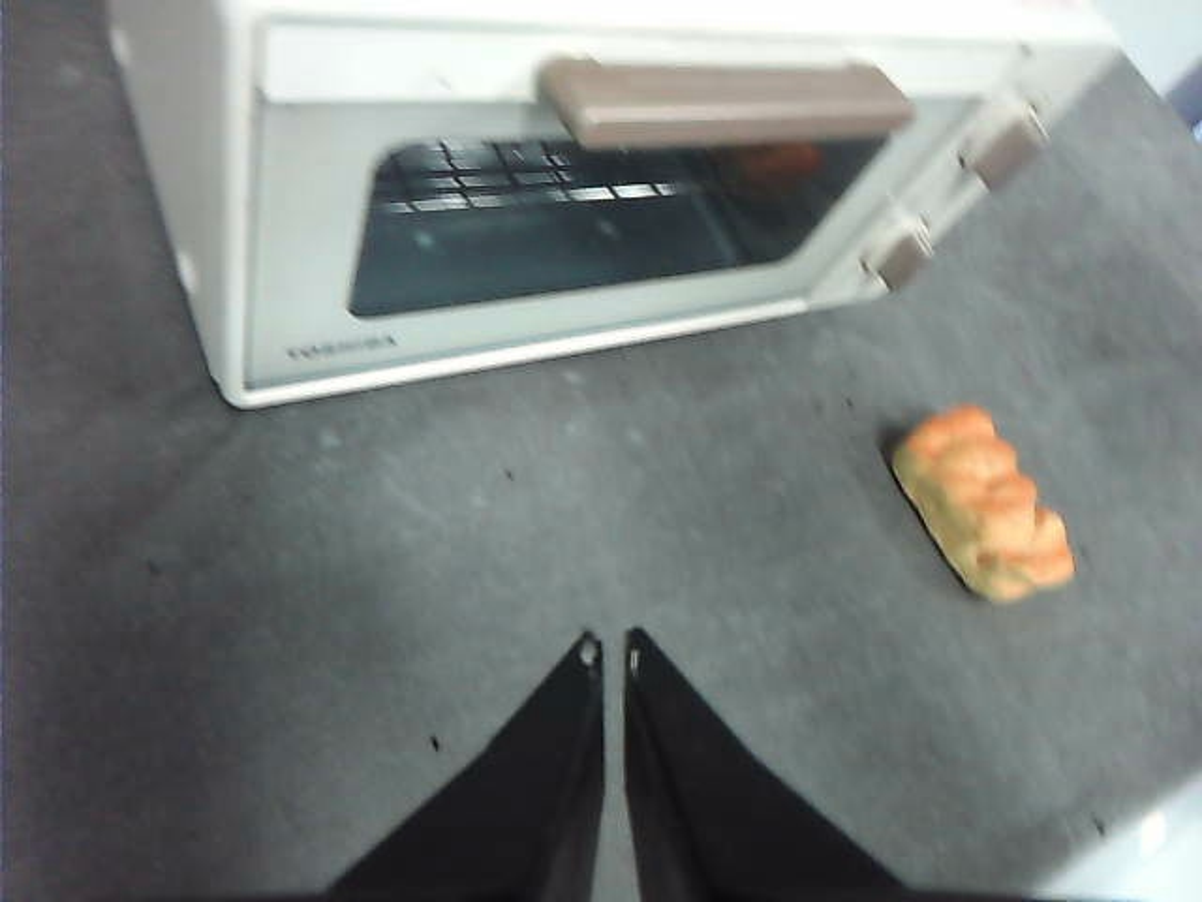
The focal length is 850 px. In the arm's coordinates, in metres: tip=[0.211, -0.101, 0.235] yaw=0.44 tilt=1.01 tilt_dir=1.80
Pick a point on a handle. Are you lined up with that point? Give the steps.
Handle: pixel (724, 104)
Spot straight below the gripper: (422, 871)
Error right in the image ≈ 0.037 m
Error up in the image ≈ 0.173 m
Image right, in the arm's axes = (cos(yaw), sin(yaw)) = (cos(0.44), sin(0.44)) = (0.905, 0.426)
Image up, in the arm's axes = (-sin(yaw), cos(yaw)) = (-0.426, 0.905)
Move = error right × image right + error up × image up = 0.037 × (0.905, 0.426) + 0.173 × (-0.426, 0.905) = (-0.040, 0.172) m
New position = tip + move = (0.211, -0.101) + (-0.040, 0.172) = (0.171, 0.071) m
Distance to move = √((-0.040)² + 0.172²) = 0.177 m
Lined up (within 0.02 m)? 0.177 ≥ 0.02, so no
